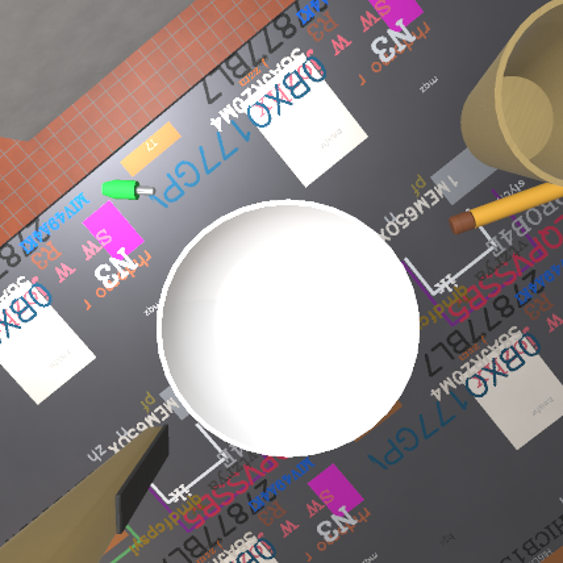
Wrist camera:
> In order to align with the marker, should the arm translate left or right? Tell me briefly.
Right!
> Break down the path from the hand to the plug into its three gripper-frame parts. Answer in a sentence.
Go 0.140 m left, 0.045 m up and 0.231 m forward.
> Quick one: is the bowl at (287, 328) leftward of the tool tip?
Yep
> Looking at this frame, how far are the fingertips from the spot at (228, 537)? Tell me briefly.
0.318 m in a straight line.
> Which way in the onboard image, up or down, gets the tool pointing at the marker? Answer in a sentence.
It has to go up to point at the marker.
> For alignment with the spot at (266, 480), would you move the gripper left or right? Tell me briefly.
Going by the photo, left.
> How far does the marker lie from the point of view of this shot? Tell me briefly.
Estimated at 0.342 m.
